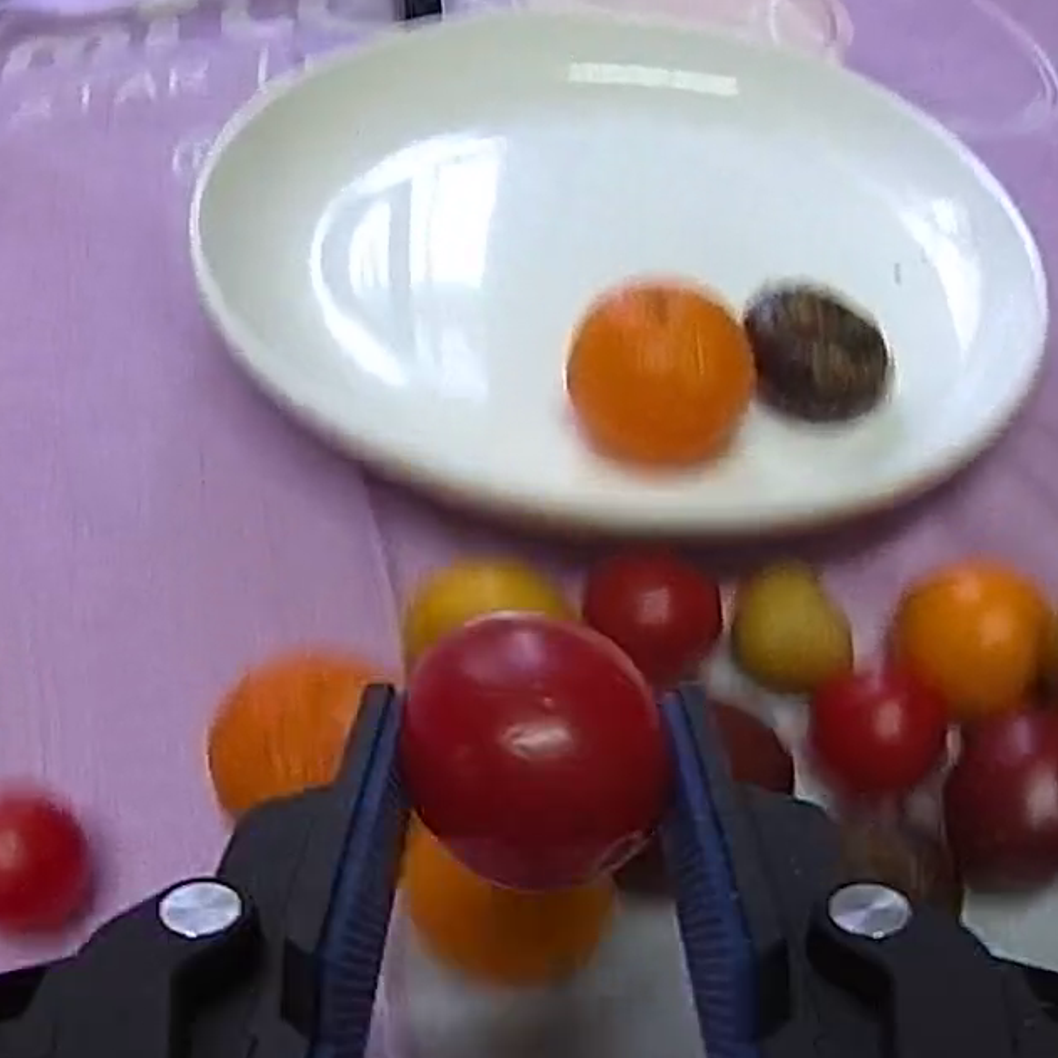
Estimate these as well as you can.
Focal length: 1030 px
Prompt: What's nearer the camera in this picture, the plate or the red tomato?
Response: Should be the red tomato.

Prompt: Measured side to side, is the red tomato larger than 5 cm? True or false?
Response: false

